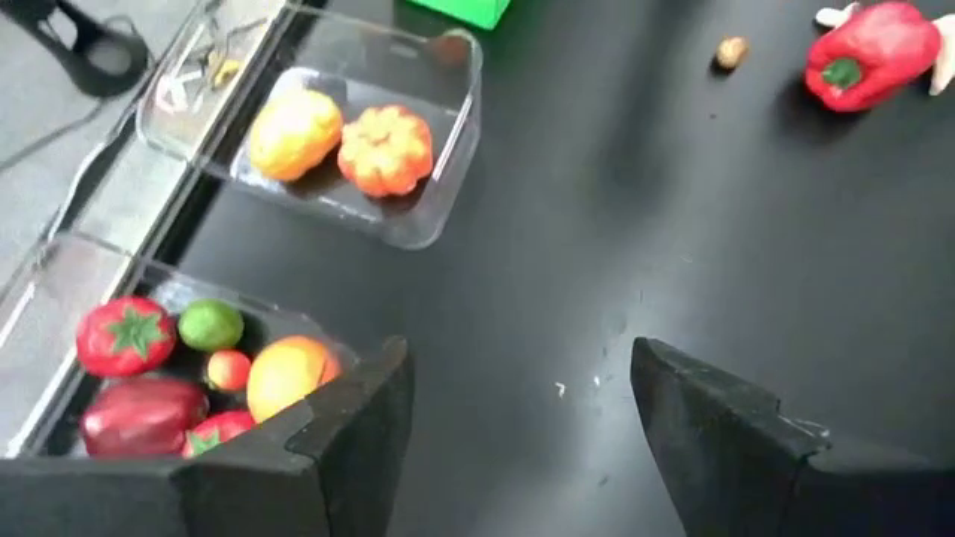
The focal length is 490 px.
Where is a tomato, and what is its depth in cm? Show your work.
Location: (126, 334)
Edge pixels: (121, 297), (129, 374)
Size in pixels = sqrt((129 - 121)^2 + (374 - 297)^2) = 77 px
True size ≈ 6.4 cm
Depth = focal length * true size / size in pixels = 490 * 6.4 / 77 = 40.7 cm
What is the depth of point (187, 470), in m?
0.036
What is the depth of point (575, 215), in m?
0.440
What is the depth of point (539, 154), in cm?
45.9
